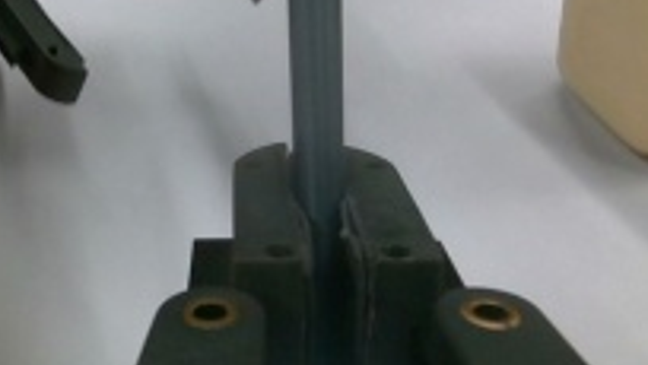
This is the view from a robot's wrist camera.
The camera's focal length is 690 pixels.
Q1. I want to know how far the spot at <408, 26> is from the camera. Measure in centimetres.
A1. 38.1

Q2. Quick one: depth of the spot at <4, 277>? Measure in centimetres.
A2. 27.5

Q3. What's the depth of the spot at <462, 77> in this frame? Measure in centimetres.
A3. 34.2

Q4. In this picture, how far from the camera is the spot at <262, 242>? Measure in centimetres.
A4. 8.2

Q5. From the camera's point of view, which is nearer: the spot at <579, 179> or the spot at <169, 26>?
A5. spot at <579, 179>

